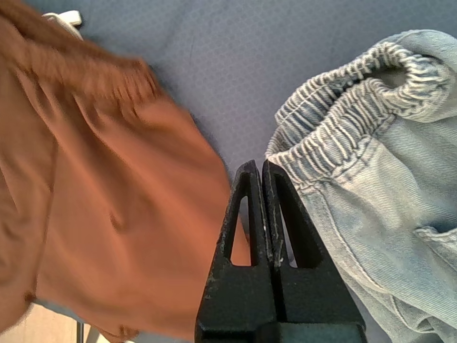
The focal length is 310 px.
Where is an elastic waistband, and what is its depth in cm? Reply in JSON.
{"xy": [336, 110], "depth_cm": 23.9}
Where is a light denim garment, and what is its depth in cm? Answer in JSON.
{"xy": [403, 146], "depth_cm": 25.1}
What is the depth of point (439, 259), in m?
0.254
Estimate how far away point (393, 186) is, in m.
0.246
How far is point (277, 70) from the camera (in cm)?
31.9
